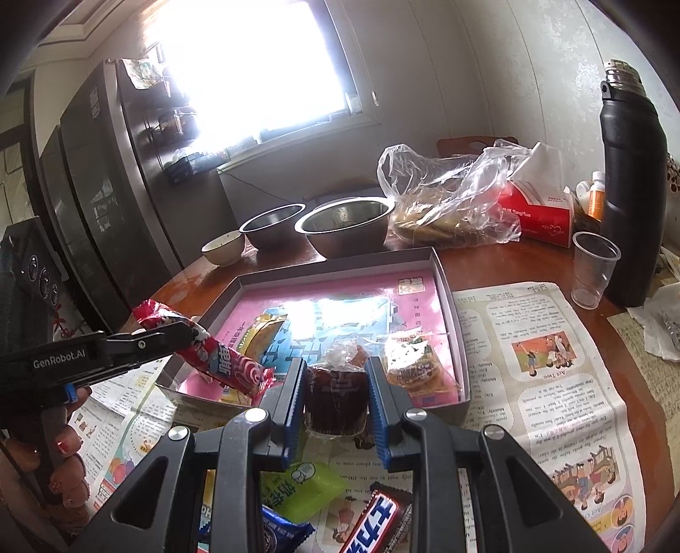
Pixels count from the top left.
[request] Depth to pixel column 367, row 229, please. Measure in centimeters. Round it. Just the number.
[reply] 37
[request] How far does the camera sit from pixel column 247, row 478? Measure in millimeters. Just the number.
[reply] 52
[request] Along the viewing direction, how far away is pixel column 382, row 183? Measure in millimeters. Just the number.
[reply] 365
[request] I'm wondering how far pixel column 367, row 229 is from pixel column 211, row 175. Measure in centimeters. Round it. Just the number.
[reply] 122
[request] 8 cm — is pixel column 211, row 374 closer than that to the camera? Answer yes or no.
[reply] No.
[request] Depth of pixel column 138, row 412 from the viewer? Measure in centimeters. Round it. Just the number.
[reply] 24
